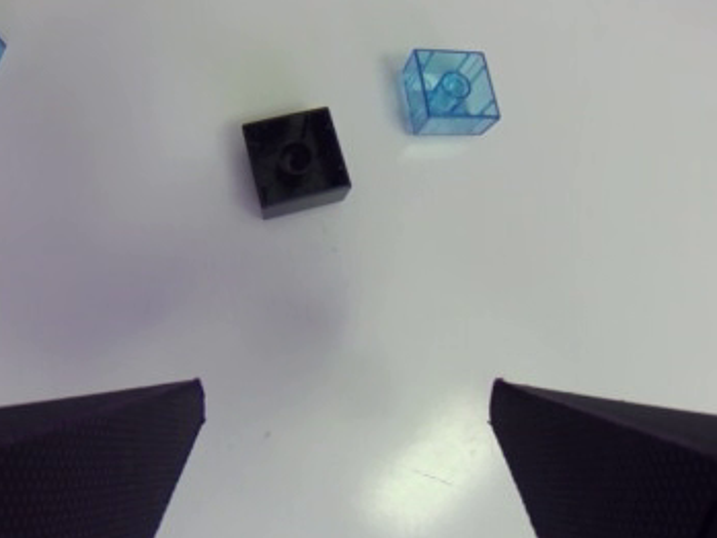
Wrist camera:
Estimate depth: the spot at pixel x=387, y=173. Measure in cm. 18.6 centimeters.
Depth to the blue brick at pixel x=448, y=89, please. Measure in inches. 6.8 inches.
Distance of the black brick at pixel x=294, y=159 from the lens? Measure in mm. 159 millimeters.
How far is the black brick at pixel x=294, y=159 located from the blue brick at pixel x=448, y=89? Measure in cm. 6.7 centimeters.
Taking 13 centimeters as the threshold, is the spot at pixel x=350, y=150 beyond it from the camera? Yes.
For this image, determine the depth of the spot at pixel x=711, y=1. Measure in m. 0.262 meters.
